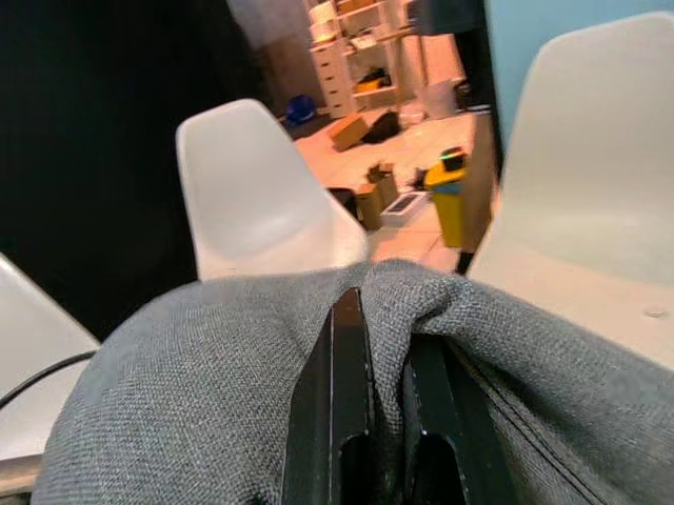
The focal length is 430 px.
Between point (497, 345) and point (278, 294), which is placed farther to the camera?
point (278, 294)

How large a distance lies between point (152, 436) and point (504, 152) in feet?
3.293

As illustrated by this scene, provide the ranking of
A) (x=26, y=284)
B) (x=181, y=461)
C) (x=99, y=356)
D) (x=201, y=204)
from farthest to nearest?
(x=201, y=204) > (x=26, y=284) > (x=99, y=356) > (x=181, y=461)

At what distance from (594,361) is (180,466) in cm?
8.0

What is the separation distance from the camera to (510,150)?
2.921 ft

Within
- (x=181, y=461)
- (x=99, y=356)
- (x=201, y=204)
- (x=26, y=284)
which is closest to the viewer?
(x=181, y=461)

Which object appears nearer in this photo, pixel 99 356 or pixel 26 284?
pixel 99 356

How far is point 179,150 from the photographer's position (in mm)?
1112

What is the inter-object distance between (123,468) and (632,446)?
0.308 feet

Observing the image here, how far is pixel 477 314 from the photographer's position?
0.080 m

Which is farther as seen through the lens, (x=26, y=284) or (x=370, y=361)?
(x=26, y=284)

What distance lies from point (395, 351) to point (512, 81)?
95.0cm

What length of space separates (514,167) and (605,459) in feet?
2.955

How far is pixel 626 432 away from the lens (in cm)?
8.0

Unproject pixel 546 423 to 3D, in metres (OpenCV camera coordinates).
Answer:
(0.041, 0.035, 0.084)

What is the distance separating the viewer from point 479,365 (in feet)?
0.271

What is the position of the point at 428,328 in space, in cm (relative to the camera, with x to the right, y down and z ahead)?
(1.7, 1.5, 7.9)

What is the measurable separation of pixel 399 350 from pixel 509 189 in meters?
0.925

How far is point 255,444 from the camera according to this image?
7.8 centimetres

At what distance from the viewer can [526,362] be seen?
0.266 feet

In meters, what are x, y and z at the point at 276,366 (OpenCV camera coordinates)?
(-0.014, 0.027, 0.096)

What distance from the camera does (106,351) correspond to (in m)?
0.113

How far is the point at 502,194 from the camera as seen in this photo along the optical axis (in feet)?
3.039
